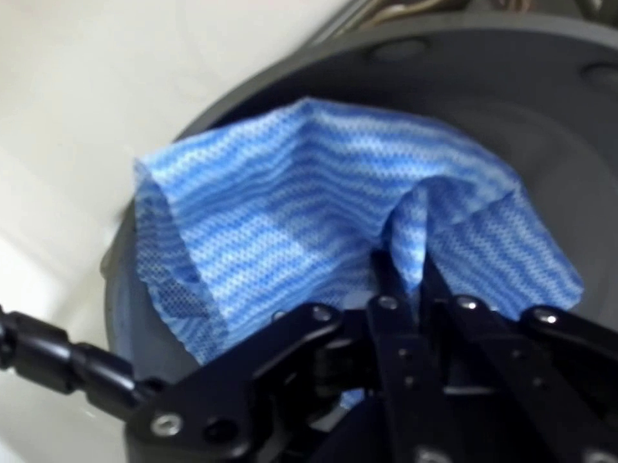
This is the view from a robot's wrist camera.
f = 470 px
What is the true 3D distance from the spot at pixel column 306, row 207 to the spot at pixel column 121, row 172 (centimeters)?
Looks like 9.7 centimeters.

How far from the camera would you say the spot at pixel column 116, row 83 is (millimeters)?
Estimated at 194 millimeters.

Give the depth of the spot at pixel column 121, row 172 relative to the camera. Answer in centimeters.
I'd say 21.3 centimeters.

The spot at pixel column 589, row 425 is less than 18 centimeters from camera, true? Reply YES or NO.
YES

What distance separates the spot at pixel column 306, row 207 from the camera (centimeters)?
About 16.7 centimeters.

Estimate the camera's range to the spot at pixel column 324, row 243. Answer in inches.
Approximately 6.8 inches.

